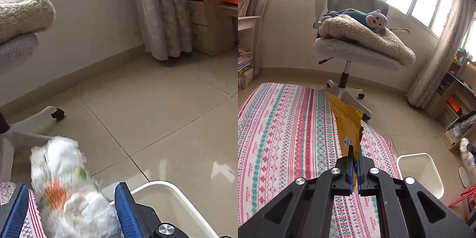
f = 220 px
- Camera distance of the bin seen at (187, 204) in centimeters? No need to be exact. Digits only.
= 30
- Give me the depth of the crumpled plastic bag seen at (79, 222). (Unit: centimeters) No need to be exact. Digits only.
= 10
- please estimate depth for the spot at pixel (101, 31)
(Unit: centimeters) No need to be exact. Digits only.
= 131
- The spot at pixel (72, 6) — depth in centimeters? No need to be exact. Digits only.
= 116
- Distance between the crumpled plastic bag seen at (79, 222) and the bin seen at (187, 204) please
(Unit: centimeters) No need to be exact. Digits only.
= 26
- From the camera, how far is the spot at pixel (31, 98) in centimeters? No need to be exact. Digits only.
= 128
